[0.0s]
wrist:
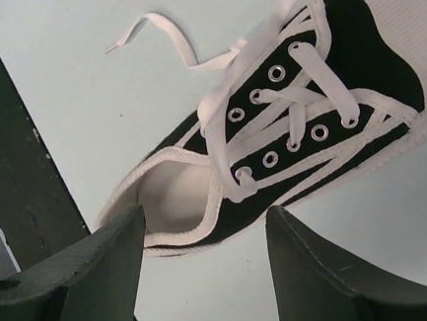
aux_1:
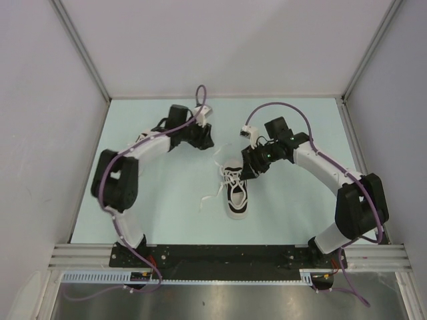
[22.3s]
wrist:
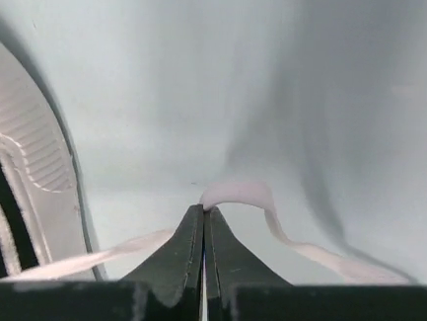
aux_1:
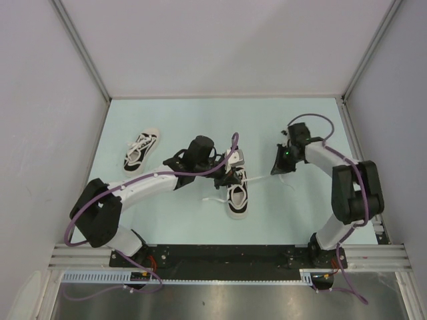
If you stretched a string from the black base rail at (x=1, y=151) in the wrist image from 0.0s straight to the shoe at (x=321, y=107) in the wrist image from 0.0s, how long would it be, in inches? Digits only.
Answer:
13.8
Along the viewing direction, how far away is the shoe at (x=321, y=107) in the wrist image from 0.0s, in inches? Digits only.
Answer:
7.7
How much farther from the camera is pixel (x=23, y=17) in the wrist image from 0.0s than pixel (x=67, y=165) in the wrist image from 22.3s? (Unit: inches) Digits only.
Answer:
6.6
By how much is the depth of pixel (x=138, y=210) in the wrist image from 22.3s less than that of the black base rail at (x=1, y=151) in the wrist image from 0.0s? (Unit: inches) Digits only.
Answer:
7.8
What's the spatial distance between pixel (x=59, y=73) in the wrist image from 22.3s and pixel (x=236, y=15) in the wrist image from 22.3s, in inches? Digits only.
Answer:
3.6
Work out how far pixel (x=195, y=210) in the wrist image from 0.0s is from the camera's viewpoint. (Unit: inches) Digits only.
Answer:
10.1
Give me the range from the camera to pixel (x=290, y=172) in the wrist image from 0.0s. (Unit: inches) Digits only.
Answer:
7.9
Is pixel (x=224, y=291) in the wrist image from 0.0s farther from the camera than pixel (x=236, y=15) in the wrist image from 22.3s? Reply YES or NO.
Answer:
YES.
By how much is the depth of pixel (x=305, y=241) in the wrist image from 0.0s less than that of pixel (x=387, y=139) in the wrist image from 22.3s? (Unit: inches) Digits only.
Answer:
1.3
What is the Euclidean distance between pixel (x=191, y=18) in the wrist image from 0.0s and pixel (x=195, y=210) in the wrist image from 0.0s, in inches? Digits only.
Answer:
5.4
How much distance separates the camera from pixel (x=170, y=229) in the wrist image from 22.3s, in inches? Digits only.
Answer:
8.1
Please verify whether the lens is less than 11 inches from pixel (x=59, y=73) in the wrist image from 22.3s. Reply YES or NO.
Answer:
YES.
